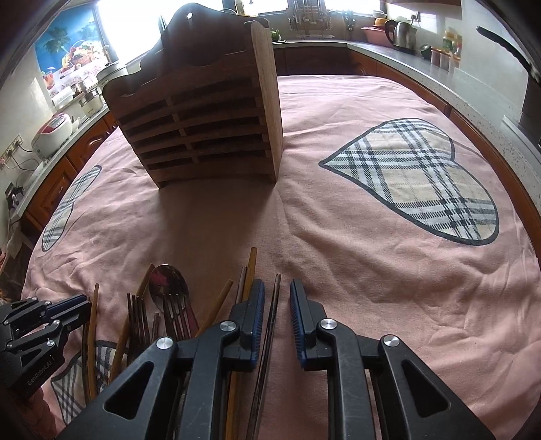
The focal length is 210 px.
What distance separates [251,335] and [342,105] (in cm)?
32.7

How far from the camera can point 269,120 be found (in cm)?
14.7

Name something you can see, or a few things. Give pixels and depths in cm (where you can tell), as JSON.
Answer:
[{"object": "dark chopstick", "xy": [274, 305], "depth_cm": 12.1}, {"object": "kettle", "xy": [402, 34]}]

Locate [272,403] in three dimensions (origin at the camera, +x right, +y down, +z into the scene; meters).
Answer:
(-0.001, 0.094, 0.086)

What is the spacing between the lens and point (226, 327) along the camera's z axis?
7.8 centimetres

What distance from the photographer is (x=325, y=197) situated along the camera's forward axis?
0.165 meters

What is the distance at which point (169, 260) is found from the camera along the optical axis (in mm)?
150

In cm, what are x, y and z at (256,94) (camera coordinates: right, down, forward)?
(-1.3, -9.4, 12.0)

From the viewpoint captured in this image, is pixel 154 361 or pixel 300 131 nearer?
pixel 154 361

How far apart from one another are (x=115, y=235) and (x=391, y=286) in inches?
9.98

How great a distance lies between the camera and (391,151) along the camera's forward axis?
0.617 ft

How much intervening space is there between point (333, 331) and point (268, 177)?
148mm

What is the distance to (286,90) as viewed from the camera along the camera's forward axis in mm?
331

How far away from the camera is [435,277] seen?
0.108 meters

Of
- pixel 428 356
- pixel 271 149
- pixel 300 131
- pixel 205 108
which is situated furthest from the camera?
pixel 300 131

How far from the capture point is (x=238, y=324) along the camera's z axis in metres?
0.080

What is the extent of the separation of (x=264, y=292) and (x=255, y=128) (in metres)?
0.117

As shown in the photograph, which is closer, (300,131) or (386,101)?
(300,131)
